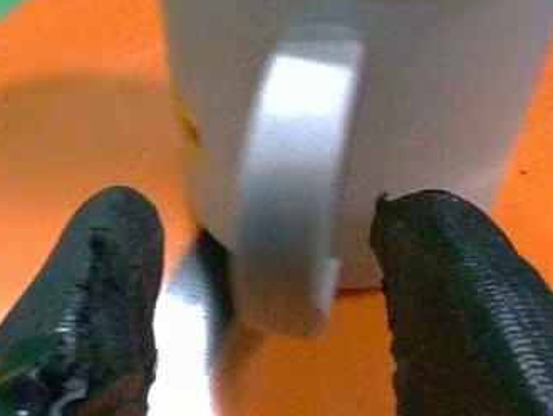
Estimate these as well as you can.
What's the camera's distance to the grey mug @ (x=372, y=26)? No need to be exact. Tell me briefly. Answer: The grey mug @ (x=372, y=26) is at a depth of 0.10 m.
Need depth of the surface at (x=41, y=79) from the camera. No need to be exact. Answer in a sentence. Answer: Seen from the camera, the surface at (x=41, y=79) lies at a depth of 0.18 m.
Identify the one closer to the camera: the surface at (x=453, y=314) or the surface at (x=315, y=61). Answer in a sentence. Answer: Weighing the surface at (x=453, y=314) against the surface at (x=315, y=61) for camera distance, the nearer is the surface at (x=453, y=314).
Can you measure the grey mug @ (x=372, y=26) to the surface at (x=314, y=291)? No need to be exact. Answer in a sentence. Answer: Measured in 3D, the distance from the grey mug @ (x=372, y=26) to the surface at (x=314, y=291) is 0.04 m.
So how far away from us is the surface at (x=299, y=294) in this picture? No need to be exact. Answer in a sentence. Answer: From the viewpoint of this photo, the surface at (x=299, y=294) is 0.09 m away.
Compute the depth difference, the surface at (x=285, y=19) minus the surface at (x=124, y=314). No need to be exact. Answer in a sentence. Answer: The depth of the surface at (x=285, y=19) exceeds that of the surface at (x=124, y=314) by 0.02 m.
